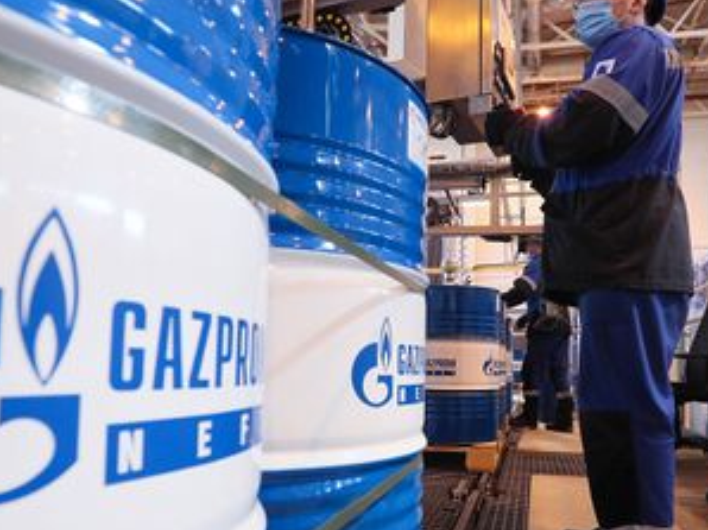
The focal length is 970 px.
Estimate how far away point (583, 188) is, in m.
2.92
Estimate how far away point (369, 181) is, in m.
2.16
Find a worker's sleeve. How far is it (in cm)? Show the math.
Location: (597, 108)
Edges: (526, 165), (664, 48)
Span in pixels = √((664 − 526)² + (165 − 48)²) = 181 px
Physical span ≈ 52.3 cm
Distance = focal length × physical span ÷ span in pixels = 970 × 52.3 ÷ 181 = 280.3 cm
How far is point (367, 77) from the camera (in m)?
2.13
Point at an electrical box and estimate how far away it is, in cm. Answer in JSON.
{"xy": [469, 55], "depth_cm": 295.7}
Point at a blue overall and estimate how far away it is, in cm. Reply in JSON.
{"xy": [621, 265], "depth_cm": 277.8}
